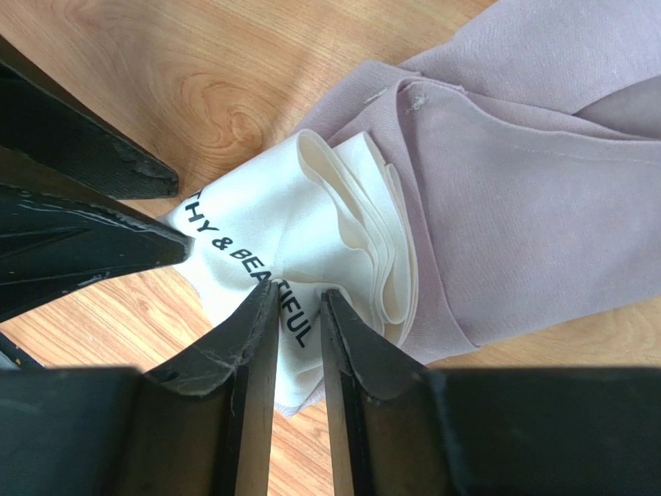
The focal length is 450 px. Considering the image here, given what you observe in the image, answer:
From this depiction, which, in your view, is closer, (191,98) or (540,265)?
(540,265)

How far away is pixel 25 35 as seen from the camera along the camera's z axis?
178mm

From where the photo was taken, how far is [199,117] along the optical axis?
0.162 metres

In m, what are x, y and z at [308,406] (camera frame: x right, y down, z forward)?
(-0.009, 0.062, 0.175)

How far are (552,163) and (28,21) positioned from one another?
207 millimetres

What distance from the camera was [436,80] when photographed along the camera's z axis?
129mm

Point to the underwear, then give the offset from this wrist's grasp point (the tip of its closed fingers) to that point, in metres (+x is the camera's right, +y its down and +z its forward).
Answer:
(542, 207), offset (0.069, -0.028, -0.020)

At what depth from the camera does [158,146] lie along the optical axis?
17.0 cm

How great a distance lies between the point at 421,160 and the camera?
0.441 ft

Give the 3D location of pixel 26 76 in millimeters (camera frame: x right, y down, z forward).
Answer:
(-86, -49, 120)

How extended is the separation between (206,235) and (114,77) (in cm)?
8.4

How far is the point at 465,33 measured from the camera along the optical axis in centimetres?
12.8

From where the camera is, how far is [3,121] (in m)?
0.124

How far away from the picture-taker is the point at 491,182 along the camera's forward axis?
131 mm

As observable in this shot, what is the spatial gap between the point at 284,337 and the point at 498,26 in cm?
10.9

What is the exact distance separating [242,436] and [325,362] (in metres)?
0.066

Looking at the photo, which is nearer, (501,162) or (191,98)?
(501,162)

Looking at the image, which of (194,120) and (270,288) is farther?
(194,120)
